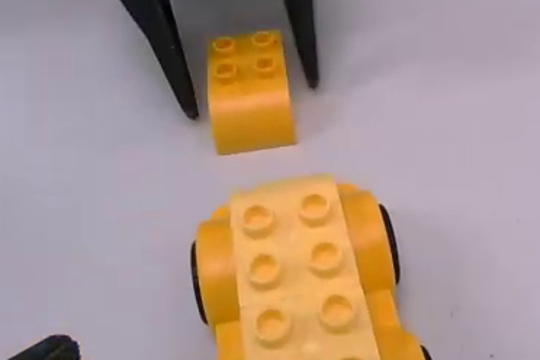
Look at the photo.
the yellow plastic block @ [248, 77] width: 3.0 cm
